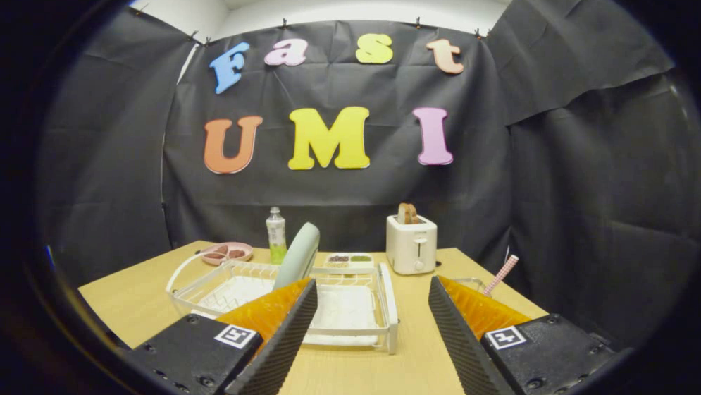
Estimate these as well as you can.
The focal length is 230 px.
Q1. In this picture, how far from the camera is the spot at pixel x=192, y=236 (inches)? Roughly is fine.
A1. approximately 36 inches

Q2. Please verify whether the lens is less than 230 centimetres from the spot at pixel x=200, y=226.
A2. yep

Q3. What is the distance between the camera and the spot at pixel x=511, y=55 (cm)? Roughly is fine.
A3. approximately 68 centimetres

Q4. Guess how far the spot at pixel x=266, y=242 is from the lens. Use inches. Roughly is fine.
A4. approximately 37 inches

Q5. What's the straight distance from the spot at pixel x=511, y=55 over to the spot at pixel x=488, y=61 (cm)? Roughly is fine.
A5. approximately 20 centimetres

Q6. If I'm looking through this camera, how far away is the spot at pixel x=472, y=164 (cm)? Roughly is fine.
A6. approximately 95 centimetres

